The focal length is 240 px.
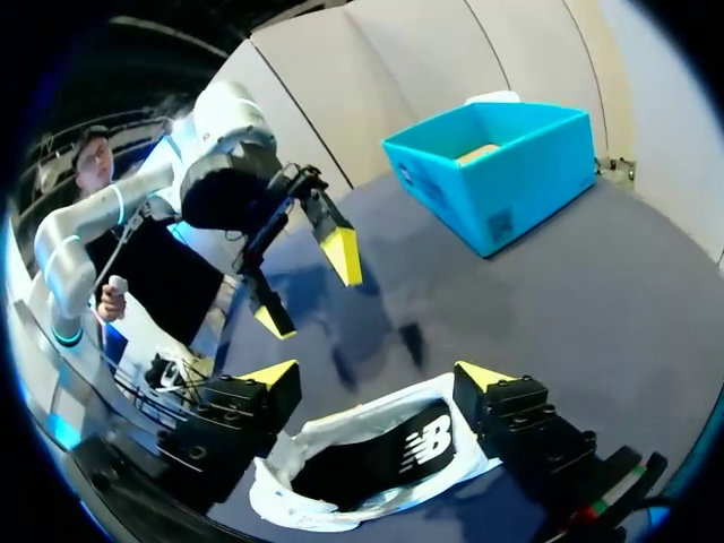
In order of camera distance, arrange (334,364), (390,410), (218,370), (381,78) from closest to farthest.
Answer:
(390,410) → (334,364) → (218,370) → (381,78)

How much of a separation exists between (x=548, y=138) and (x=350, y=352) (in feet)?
1.34

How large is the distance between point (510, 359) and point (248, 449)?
240 millimetres

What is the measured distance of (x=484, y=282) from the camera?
0.29 metres

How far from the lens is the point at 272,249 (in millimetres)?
807

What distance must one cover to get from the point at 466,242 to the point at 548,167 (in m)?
0.18

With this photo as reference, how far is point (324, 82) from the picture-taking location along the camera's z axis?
1079mm

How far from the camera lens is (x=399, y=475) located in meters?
0.14

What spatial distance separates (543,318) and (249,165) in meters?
0.33

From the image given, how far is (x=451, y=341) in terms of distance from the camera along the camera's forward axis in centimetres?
26.0

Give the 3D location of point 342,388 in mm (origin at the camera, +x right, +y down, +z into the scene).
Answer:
(-46, 144, 285)

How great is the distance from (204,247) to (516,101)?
2707mm

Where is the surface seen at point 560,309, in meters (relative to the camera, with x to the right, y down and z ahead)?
(0.206, 0.035, 0.210)

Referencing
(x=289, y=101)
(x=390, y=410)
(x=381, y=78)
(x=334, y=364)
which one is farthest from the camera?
(x=381, y=78)

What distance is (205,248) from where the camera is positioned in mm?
1662

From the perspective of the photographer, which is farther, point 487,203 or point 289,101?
point 289,101

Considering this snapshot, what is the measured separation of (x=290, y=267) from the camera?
0.61m

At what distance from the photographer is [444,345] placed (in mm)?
261

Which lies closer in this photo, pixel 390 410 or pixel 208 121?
pixel 390 410

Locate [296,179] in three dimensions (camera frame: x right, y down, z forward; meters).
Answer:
(-0.065, -0.079, 0.172)

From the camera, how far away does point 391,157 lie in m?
0.49

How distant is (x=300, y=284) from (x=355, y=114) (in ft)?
4.29

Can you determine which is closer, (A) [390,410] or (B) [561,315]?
(A) [390,410]
